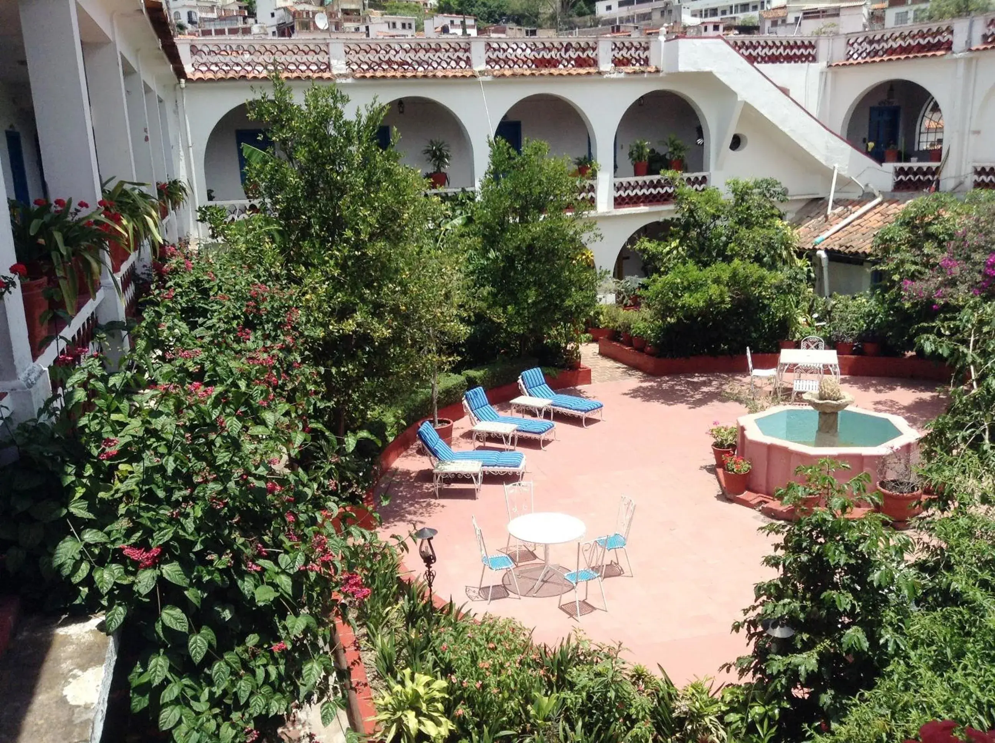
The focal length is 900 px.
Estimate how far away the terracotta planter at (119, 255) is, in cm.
760.5
